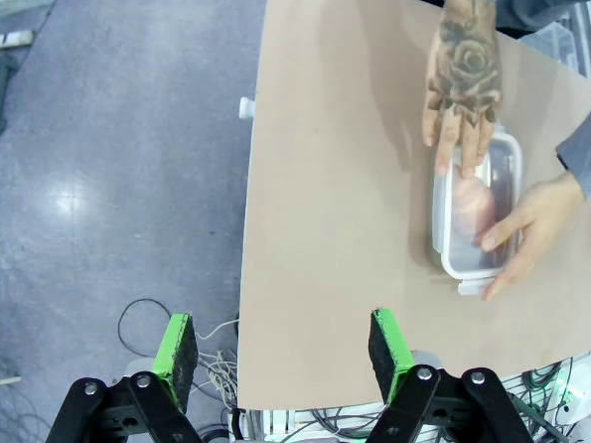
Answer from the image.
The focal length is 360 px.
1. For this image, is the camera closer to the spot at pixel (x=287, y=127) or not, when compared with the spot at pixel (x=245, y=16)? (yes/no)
Yes
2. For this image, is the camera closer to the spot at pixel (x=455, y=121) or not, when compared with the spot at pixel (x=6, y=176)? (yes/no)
Yes
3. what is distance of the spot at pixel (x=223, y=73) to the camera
50.3 in
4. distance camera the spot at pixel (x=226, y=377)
52.3 in
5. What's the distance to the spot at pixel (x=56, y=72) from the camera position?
44.9 in
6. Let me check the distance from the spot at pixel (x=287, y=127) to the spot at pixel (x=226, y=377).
47.1 in
